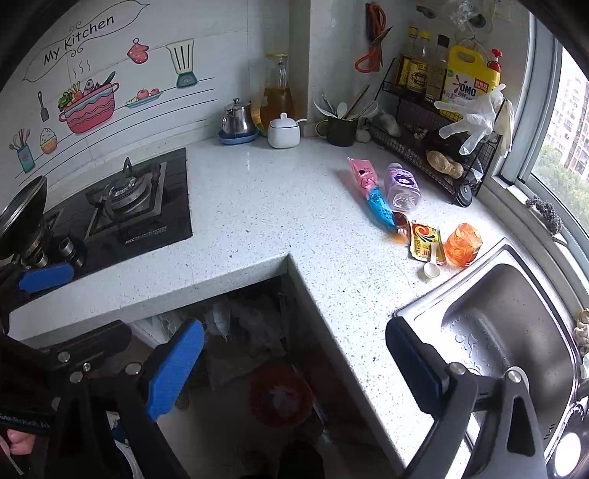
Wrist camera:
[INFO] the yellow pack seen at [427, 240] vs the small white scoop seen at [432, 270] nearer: The small white scoop
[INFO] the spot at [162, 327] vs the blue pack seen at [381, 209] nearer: The blue pack seen at [381, 209]
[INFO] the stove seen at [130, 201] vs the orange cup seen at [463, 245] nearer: The orange cup
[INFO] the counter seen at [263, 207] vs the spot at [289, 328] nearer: The counter seen at [263, 207]
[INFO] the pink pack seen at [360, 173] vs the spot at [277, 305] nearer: The pink pack seen at [360, 173]
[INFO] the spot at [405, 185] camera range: 39.2 centimeters
